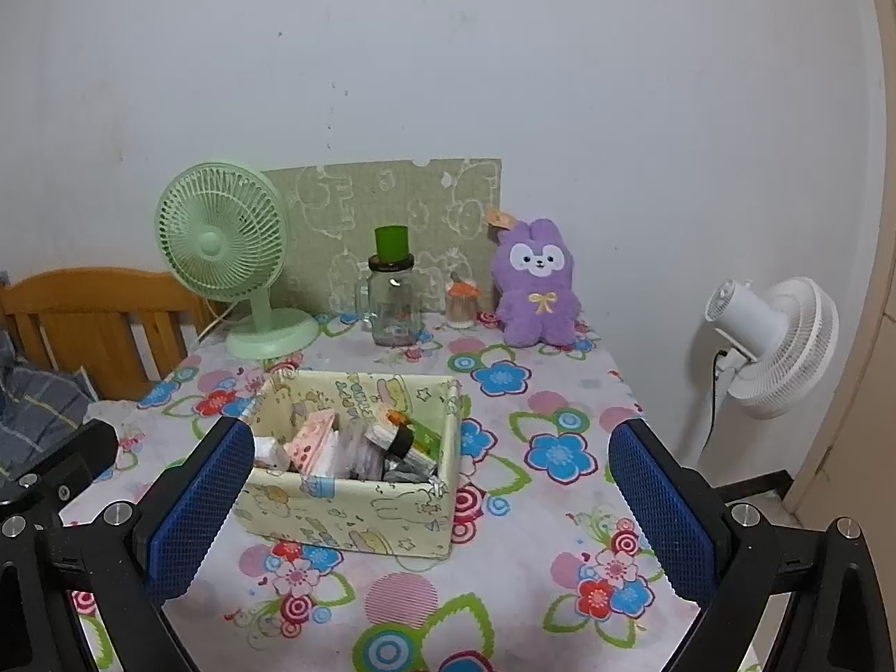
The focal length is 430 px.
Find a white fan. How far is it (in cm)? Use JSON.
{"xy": [780, 332], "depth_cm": 59.2}
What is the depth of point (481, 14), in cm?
61.6
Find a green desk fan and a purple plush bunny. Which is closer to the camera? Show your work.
Green desk fan: at (218, 219), depth ≈ 53.5 cm
Purple plush bunny: at (532, 266), depth ≈ 67.6 cm
Compare the depths: 53.5 < 67.6
Answer: green desk fan
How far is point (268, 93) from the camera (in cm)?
67.7
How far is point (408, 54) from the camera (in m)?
0.650
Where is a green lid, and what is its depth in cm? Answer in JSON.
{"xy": [392, 245], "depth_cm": 64.5}
